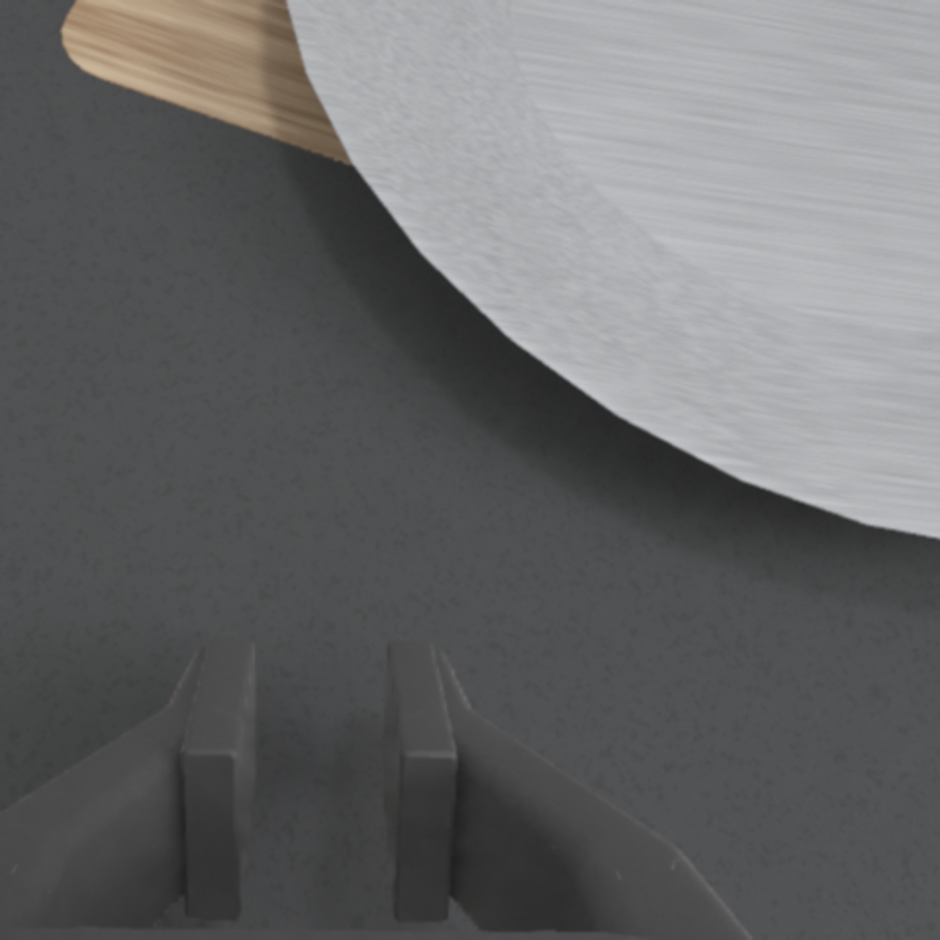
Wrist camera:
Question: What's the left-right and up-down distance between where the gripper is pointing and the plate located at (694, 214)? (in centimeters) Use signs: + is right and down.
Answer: (+7.8, -6.6)

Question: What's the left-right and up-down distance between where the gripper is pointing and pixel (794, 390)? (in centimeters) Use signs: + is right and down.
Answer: (+8.6, -3.6)

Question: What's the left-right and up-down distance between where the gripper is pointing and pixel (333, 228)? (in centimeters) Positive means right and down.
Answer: (+0.3, -6.4)

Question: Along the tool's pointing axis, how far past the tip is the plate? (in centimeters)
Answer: 8.7

